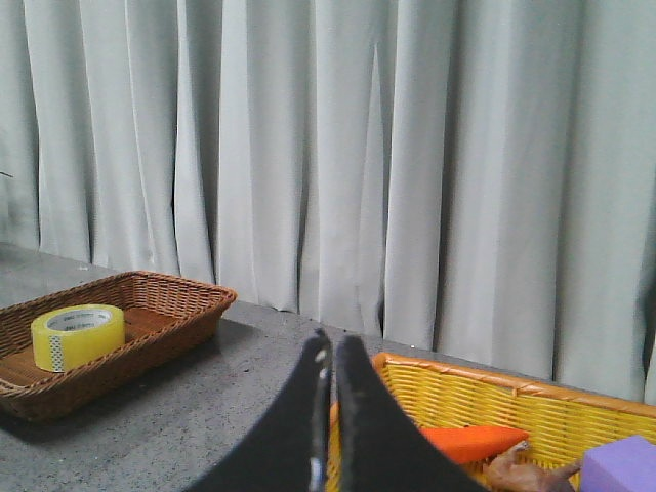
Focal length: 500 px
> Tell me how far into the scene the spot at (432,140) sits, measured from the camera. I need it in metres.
0.680 metres
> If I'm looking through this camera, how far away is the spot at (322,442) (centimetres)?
7.4 centimetres
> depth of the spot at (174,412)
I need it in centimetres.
57.7 centimetres
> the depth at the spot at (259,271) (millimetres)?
865 millimetres
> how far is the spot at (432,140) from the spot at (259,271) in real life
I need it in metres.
0.371 metres
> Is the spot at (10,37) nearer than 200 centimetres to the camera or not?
Yes
